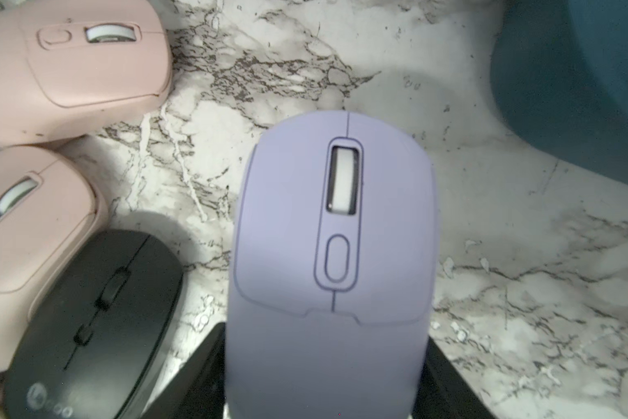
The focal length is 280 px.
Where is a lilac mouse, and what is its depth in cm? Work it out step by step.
Pixel: (335, 251)
Edge pixels: (232, 268), (433, 290)
Size in the image = √((433 − 232)² + (290 − 268)²) = 202 px
Physical size ≈ 5.0 cm
Distance from the camera = focal length × physical size ÷ size in the image = 280 × 5.0 ÷ 202 = 6.9 cm
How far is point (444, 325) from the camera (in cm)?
14.1
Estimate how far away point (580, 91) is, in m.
0.097
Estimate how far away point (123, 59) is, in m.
0.126
